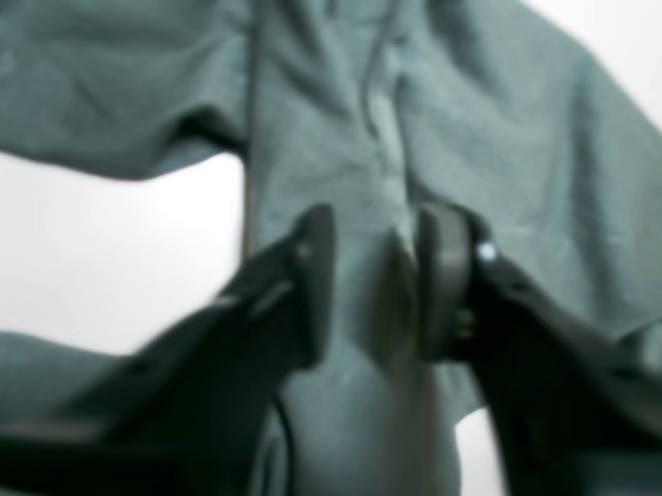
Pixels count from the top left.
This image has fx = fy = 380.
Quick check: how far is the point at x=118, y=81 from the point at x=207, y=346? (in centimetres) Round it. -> 9 cm
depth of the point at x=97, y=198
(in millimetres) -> 115 mm
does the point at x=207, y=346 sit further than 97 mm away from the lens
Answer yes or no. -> no
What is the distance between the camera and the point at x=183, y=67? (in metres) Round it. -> 0.12 m
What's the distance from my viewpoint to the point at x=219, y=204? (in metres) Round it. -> 0.12 m
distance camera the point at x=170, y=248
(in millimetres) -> 120 mm
